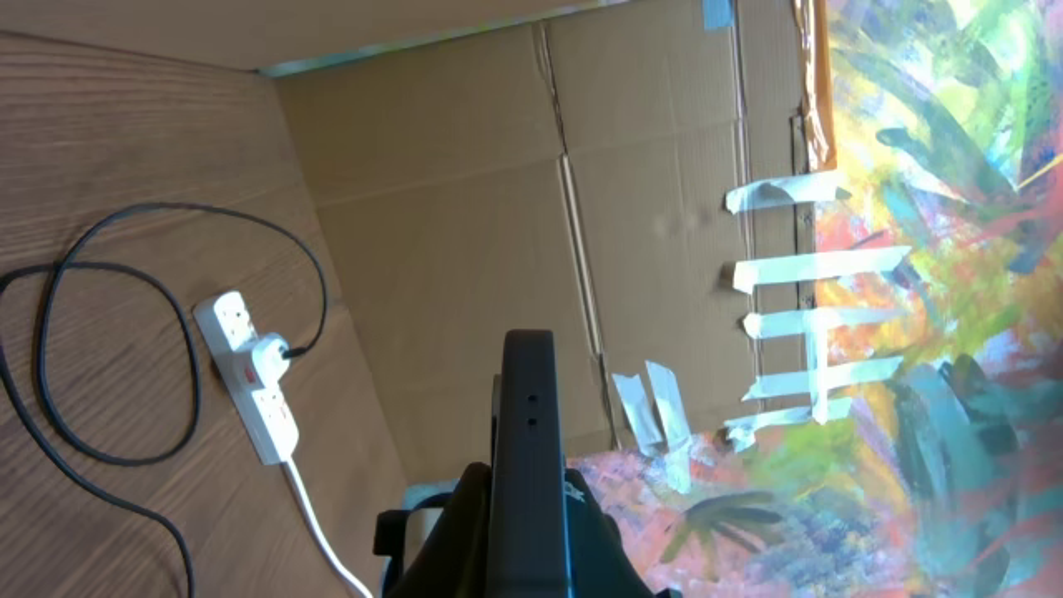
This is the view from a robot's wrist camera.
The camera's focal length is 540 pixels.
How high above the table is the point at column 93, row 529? Roughly 0.0 inches
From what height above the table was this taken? Roughly 14.6 inches
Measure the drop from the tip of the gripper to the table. Roughly 14.2 inches
